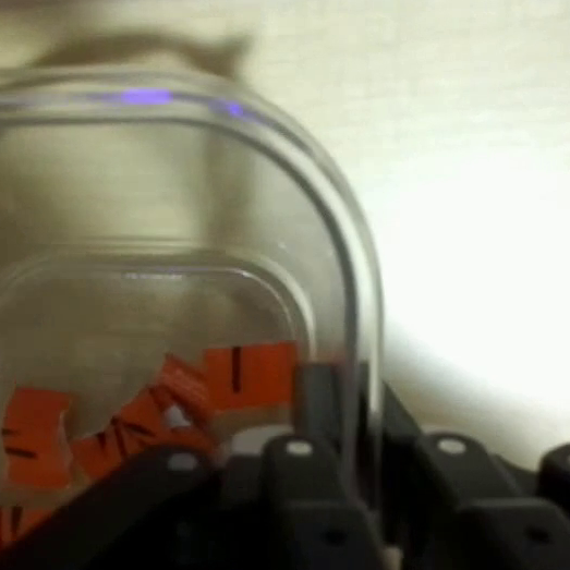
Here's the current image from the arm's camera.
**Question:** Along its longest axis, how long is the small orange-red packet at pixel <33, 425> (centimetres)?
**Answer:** around 2.9 centimeters

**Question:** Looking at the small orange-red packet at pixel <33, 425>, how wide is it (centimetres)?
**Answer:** around 1.9 centimeters

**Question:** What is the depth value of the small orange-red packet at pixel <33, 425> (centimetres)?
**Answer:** around 23.9 centimeters

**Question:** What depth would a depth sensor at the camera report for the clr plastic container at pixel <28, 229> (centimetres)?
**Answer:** around 24.9 centimeters

